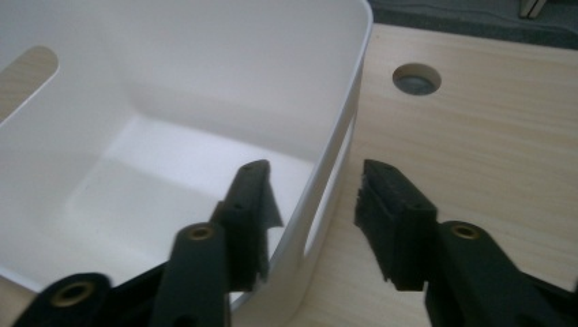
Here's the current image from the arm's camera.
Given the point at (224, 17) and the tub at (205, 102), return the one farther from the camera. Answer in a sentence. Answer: Ranking the point at (224, 17) and the tub at (205, 102) by depth, the farther comes out as the tub at (205, 102).
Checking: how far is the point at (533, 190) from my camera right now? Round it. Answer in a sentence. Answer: The estimated depth of the point at (533, 190) from the camera is 24 centimetres.
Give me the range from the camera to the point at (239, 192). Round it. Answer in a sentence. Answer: Relative to the camera, the point at (239, 192) sits at a depth of 8 centimetres.
